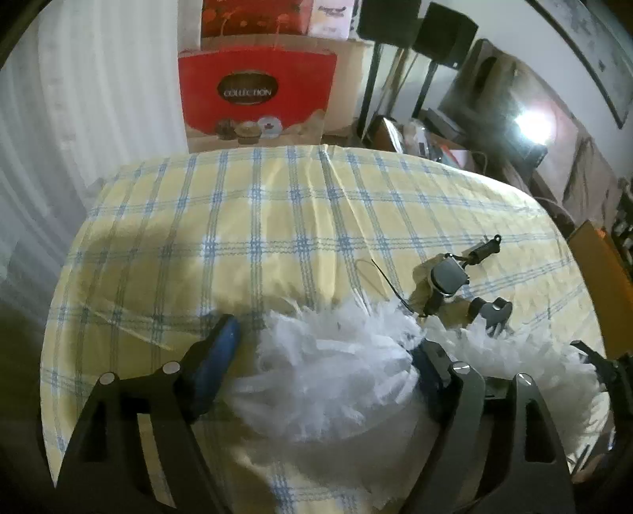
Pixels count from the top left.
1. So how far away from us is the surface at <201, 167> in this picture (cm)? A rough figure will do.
About 18 centimetres.
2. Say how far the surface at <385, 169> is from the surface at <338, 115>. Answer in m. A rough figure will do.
About 0.42 metres.
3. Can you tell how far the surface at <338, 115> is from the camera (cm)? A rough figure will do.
About 54 centimetres.
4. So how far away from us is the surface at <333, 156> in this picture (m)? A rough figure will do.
About 0.21 metres.
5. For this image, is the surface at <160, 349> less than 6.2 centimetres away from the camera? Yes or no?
No.
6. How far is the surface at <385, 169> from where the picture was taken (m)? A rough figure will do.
About 0.21 metres.
